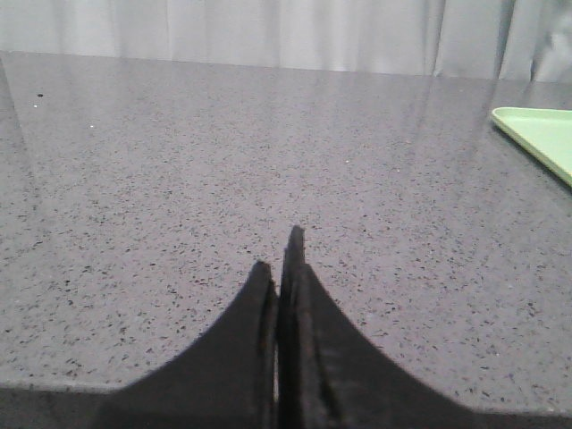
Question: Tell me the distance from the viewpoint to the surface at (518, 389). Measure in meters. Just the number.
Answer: 0.180

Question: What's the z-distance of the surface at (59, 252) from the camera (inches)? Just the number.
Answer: 9.8

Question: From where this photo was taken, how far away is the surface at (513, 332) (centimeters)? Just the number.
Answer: 20.9

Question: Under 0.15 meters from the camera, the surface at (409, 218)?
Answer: No.

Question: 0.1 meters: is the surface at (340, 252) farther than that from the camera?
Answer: Yes.

